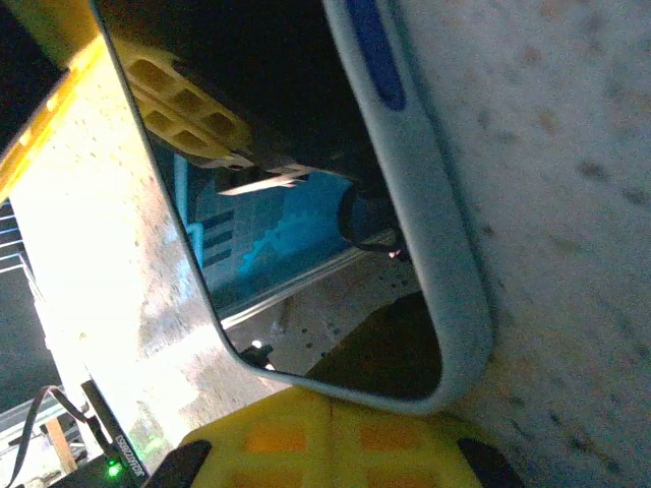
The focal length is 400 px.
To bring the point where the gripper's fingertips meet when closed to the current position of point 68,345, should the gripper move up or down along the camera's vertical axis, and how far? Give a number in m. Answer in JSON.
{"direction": "down", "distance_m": 0.078}

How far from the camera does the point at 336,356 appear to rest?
0.077m

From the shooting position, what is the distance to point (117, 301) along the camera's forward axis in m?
0.215

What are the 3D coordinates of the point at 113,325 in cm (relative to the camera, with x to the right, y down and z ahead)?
(-13.2, 4.8, 24.4)

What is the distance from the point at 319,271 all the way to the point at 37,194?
29.8 centimetres

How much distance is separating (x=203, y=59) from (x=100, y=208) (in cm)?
13.7

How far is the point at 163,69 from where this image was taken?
0.079 meters

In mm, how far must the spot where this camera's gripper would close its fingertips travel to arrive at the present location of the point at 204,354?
71

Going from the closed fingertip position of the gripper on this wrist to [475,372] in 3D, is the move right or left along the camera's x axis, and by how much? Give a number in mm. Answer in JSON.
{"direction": "right", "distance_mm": 20}

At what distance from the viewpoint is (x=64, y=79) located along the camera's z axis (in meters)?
0.085

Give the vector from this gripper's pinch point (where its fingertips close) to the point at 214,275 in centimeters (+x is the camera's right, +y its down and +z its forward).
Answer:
(-2.8, -2.8, 0.2)

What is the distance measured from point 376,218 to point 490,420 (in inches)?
1.47

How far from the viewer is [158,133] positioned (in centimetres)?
8.8

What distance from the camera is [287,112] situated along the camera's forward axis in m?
0.066

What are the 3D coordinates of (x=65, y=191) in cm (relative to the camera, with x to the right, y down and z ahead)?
(-14.5, -3.1, 21.8)

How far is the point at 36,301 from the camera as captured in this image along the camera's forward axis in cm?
53.4

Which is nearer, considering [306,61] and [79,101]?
[306,61]

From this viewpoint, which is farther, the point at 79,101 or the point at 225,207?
the point at 79,101

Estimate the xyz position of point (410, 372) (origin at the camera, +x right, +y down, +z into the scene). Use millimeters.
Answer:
(13, 19, 62)

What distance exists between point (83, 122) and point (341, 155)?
14.4 centimetres

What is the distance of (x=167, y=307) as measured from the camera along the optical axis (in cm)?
15.9

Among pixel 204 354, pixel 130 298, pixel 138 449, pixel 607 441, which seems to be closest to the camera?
pixel 607 441

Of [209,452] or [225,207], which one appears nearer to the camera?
[209,452]

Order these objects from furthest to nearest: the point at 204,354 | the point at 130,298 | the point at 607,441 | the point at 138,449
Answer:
1. the point at 138,449
2. the point at 130,298
3. the point at 204,354
4. the point at 607,441

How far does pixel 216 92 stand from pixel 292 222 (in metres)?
0.028

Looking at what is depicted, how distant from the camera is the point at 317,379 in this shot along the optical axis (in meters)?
0.078

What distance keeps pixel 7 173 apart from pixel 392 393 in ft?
0.302
